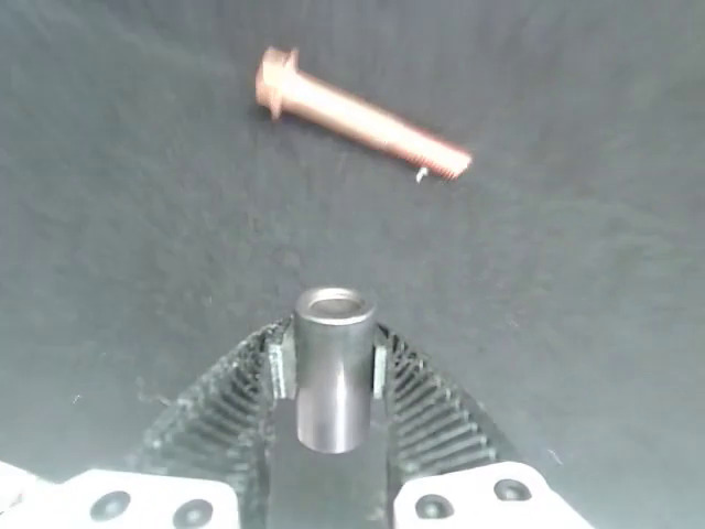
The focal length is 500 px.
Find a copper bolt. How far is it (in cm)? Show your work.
Position in the image: (358, 110)
Edges: (257, 68), (437, 175)
Size in the image = sqrt((437 - 257)**2 + (175 - 68)**2) = 209 px
Real size ~ 7.6 cm
Depth = focal length * real size / size in the image = 500 * 7.6 / 209 = 18.2 cm
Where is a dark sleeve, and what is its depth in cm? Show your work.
Position in the image: (333, 376)
Edges: (335, 288), (335, 453)
Size in the image = 453 - 288 = 165 px
Real size ~ 4.3 cm
Depth = focal length * real size / size in the image = 500 * 4.3 / 165 = 13.0 cm
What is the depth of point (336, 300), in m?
0.129
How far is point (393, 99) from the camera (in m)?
0.184
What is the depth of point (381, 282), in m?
0.207
